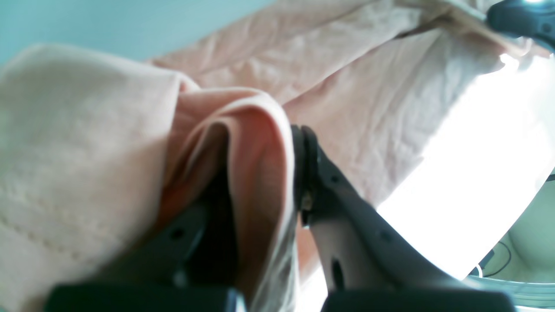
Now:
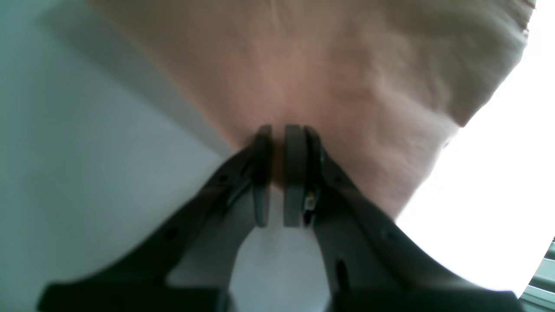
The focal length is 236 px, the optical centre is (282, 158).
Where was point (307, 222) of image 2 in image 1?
on the gripper
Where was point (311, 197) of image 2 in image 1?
on the gripper
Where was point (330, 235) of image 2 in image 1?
on the gripper
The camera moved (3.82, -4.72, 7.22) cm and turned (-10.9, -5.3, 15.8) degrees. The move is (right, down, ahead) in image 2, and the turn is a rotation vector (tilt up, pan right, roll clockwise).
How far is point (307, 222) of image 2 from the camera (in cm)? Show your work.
In image 1: it moves with the camera, so can't triangulate
Depth by eye ≈ 10.3 cm
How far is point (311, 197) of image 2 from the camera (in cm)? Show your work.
In image 1: it moves with the camera, so can't triangulate
Depth by eye ≈ 9.3 cm
